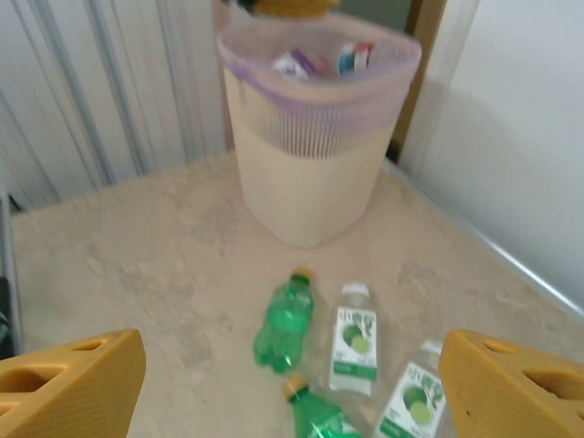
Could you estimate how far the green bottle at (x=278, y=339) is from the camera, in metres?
~0.444 metres
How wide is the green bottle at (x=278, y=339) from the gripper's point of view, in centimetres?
~5.8 centimetres
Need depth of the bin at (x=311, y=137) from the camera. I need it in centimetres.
~44.1 centimetres
